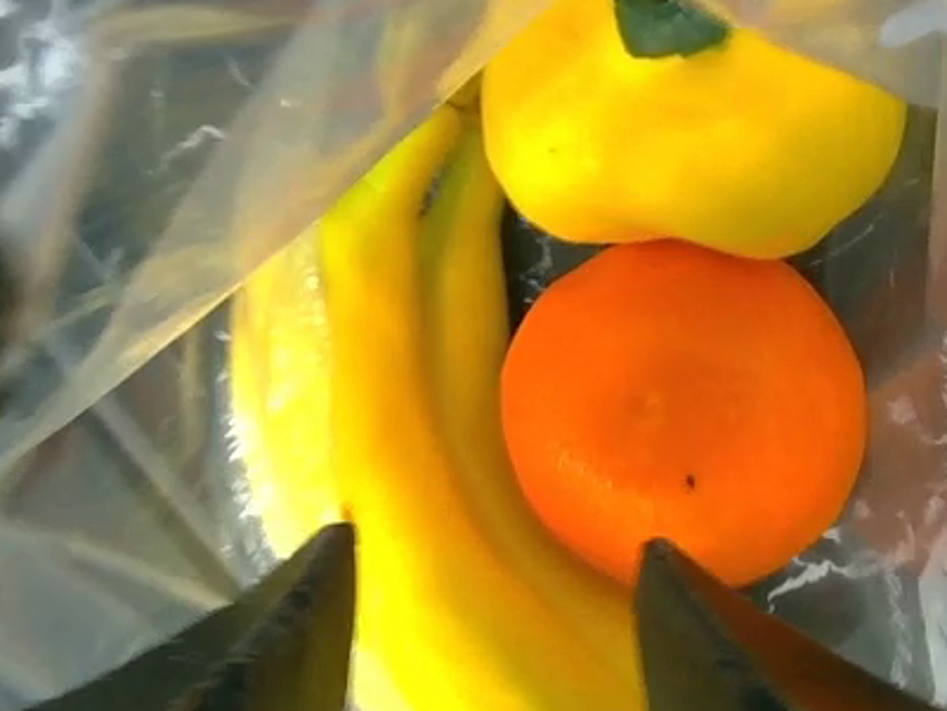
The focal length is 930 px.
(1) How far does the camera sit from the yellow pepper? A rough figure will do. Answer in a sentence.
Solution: Judging by eye, the yellow pepper is 0.15 metres from the camera.
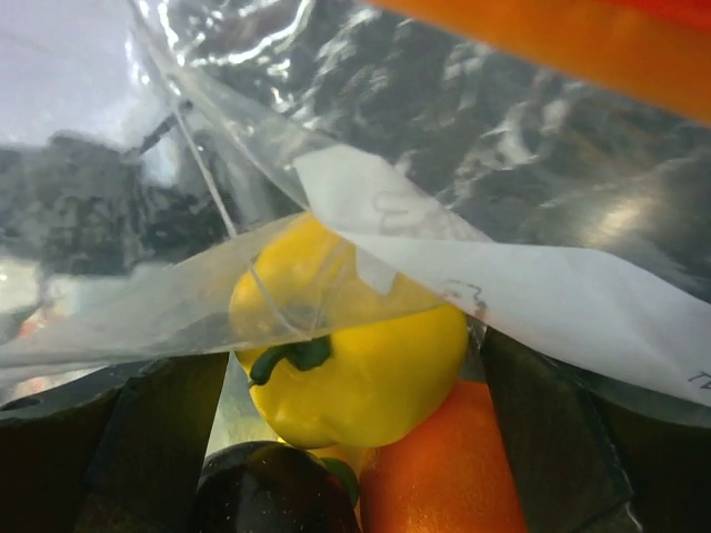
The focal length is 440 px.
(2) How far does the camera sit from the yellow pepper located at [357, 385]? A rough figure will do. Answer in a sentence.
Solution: Judging by eye, the yellow pepper located at [357, 385] is 0.11 metres from the camera.
